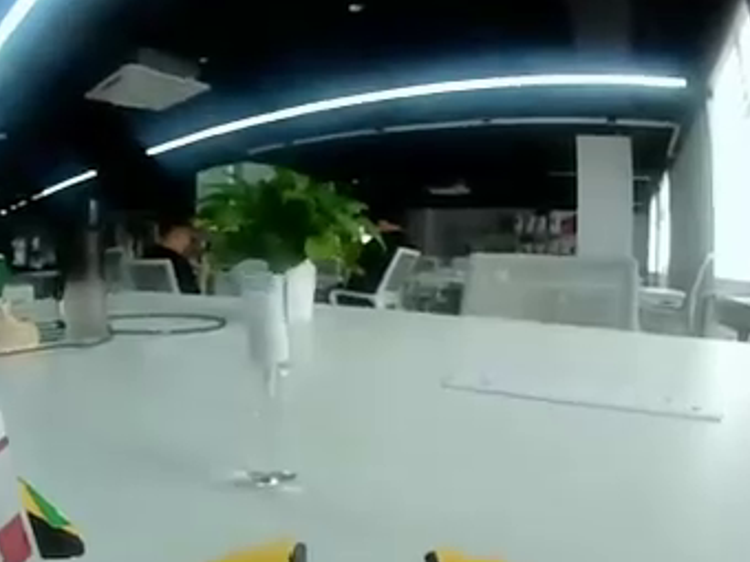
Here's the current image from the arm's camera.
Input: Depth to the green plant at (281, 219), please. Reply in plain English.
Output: The depth of the green plant at (281, 219) is 84.3 cm.
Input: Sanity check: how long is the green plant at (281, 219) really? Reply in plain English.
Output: From one end to the other, the green plant at (281, 219) is roughly 34.1 cm.
